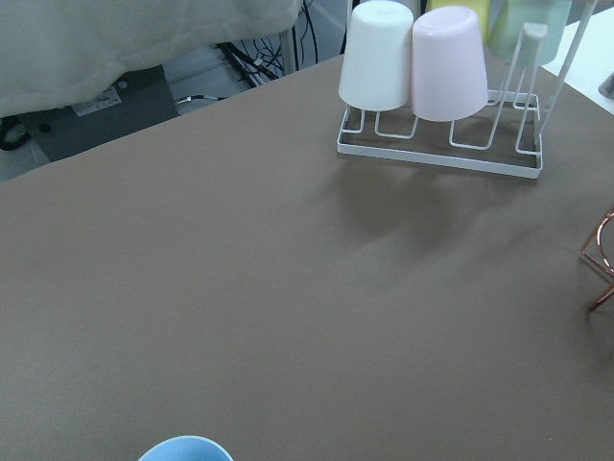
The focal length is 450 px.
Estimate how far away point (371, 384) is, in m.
0.368
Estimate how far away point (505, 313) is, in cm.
39.6
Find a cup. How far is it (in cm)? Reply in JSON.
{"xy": [448, 67], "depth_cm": 39.5}
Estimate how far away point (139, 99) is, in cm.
118.8
